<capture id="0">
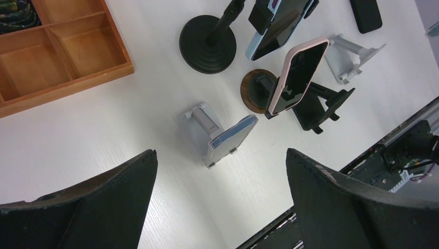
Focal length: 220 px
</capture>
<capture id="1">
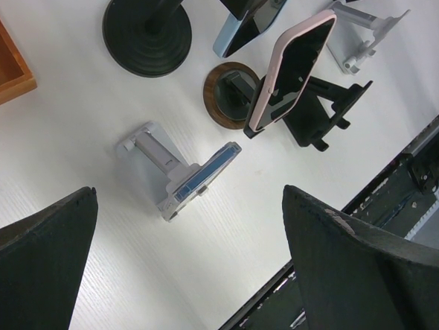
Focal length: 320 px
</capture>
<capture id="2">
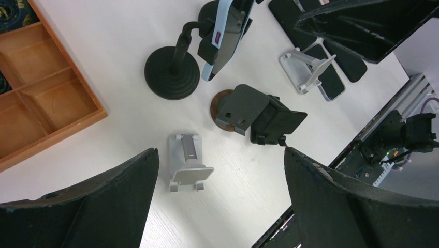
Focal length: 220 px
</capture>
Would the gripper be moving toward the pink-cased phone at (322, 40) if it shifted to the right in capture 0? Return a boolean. true
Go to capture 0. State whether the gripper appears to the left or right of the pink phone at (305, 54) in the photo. left
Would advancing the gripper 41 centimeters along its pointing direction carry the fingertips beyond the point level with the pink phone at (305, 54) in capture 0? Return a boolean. true
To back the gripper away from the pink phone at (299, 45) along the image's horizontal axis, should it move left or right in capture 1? left
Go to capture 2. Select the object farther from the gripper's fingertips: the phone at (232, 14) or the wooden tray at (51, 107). the wooden tray
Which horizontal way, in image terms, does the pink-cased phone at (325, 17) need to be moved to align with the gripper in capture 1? left
